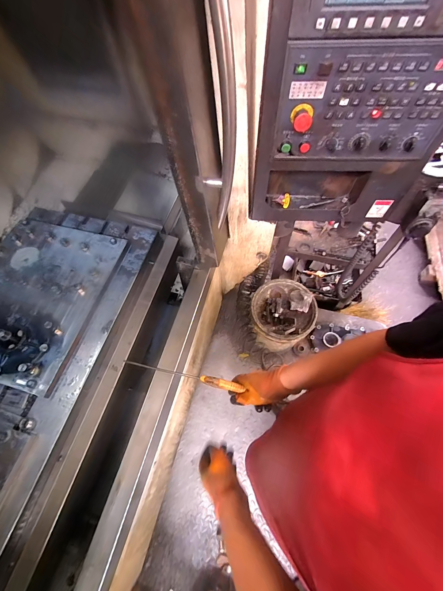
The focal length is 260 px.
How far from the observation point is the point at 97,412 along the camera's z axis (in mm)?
887

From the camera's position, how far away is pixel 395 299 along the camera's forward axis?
2.065m

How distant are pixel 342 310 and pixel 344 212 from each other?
112.2 centimetres

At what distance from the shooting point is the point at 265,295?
129.2 centimetres

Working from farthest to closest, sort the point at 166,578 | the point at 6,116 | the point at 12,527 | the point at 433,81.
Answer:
1. the point at 6,116
2. the point at 166,578
3. the point at 12,527
4. the point at 433,81

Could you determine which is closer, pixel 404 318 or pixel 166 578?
pixel 166 578

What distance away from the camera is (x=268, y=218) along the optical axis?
0.947 meters

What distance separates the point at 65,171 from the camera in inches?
83.22

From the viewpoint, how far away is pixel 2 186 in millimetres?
1943

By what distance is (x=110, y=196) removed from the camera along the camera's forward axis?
1450 mm

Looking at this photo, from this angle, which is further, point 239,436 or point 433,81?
point 239,436

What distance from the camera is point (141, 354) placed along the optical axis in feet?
3.890

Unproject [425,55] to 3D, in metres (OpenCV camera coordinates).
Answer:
(0.404, -0.474, 0.514)

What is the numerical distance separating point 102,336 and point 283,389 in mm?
643

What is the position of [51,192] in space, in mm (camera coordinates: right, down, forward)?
(-1416, -858, 2169)

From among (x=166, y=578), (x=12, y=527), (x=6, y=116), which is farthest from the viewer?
(x=6, y=116)

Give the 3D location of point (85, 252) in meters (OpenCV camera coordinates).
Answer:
(-0.527, -0.165, 1.004)

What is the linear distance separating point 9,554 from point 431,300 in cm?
266.7

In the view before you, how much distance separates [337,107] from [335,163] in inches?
6.28

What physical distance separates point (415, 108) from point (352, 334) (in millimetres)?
1140

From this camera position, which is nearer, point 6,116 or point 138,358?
point 138,358

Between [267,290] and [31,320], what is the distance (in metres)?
0.967

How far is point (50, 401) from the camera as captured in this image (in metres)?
0.790
